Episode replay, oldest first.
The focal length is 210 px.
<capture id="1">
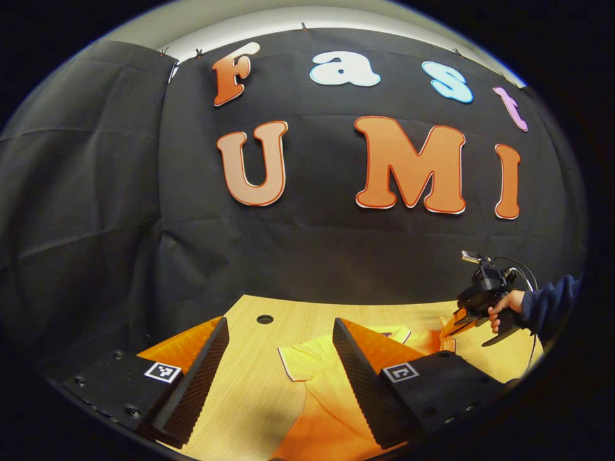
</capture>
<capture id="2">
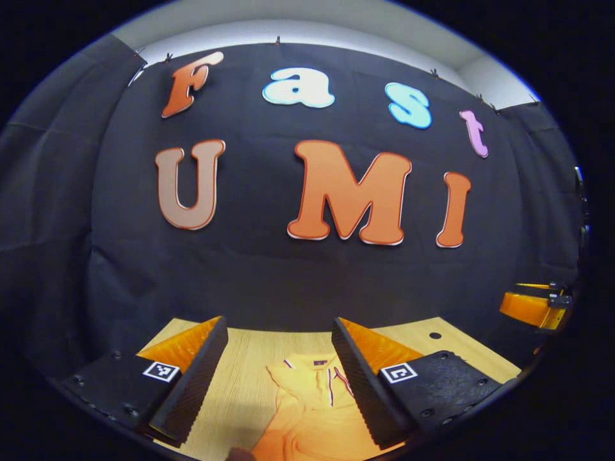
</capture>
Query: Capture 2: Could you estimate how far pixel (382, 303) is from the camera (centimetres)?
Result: 52.6 cm
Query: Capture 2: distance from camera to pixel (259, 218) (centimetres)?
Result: 43.2 cm
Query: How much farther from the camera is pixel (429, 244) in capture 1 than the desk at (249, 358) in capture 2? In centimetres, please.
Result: 6.6 cm
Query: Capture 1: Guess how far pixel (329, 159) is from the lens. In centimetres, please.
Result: 43.3 cm
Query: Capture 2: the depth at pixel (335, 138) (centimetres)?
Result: 42.9 cm
